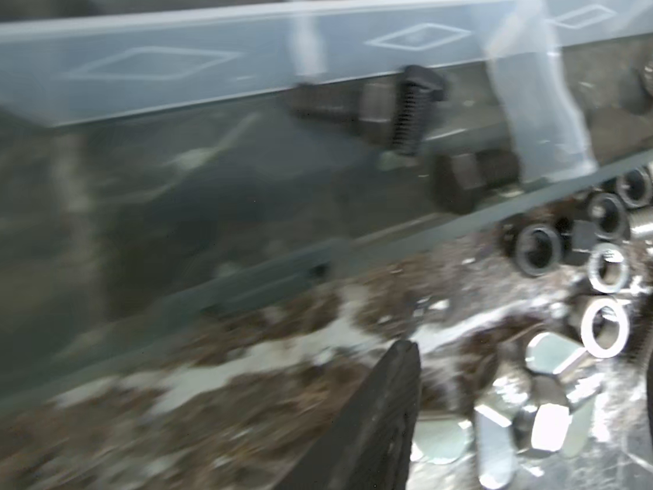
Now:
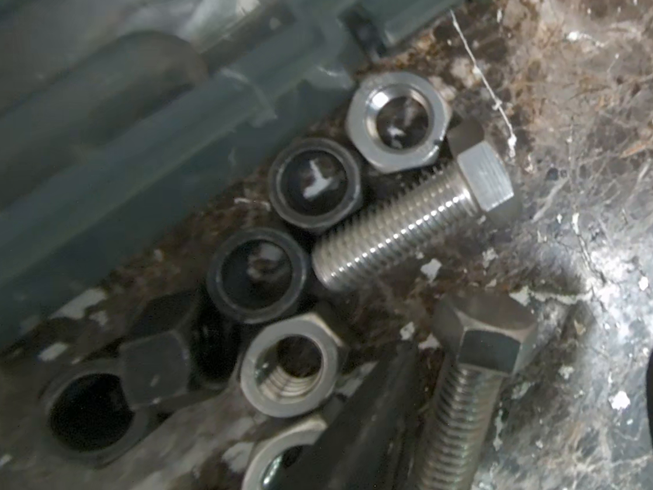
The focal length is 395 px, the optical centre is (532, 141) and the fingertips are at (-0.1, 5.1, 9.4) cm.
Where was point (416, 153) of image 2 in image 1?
out of view
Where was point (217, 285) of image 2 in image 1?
[594, 213]
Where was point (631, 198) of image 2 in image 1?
out of view
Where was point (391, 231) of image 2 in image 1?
out of view
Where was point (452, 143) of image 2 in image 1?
out of view
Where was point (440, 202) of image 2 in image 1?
out of view
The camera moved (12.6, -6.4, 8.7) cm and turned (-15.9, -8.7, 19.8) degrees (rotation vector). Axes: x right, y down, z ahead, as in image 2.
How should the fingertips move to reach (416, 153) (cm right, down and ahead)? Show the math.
Match in image 1: out of view, so can't triangulate
Depth ≈ 9.9 cm
Right of the camera = (x - centre x) × depth / focal length = (416 - 532) × 9.9 / 395 = -2.9 cm
Down from the camera = (y - centre y) × depth / focal length = (153 - 141) × 9.9 / 395 = 0.3 cm
Offset = (right, down, depth) - fingertips = (-2.9, 0.3, 9.9) - (-0.1, 5.1, 9.4) = (-2.8, -4.8, 0.5) cm
Would closing now pinch that exact spot? no
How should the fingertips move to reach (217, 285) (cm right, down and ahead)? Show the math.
Match in image 1: (594, 213)
Lens distortion: small
With the camera's turn undone = (594, 213) rotated by (15.9, 8.7, -19.8) degrees = (659, 68)
Parallax in x = 659 - 217 = 442 px
Pixels from centre = 659 - 532 = 127 px
Depth = (focal length × move right - pixels from centre × move ahead) / parallax = (395 × 12.6 - 127 × 8.7) / 442 = (4977 - 1104.9) / 442 = 3872.1 / 442 = 8.8 cm
Right of the camera ≈ -7.0 cm
Down from the camera ≈ 3.0 cm
Offset = (right, down, depth) - fingertips = (-7.0, 3.0, 8.8) - (-0.1, 5.1, 9.4) = (-6.9, -2.1, -0.6) cm
Would closing now pinch that exact spot? no
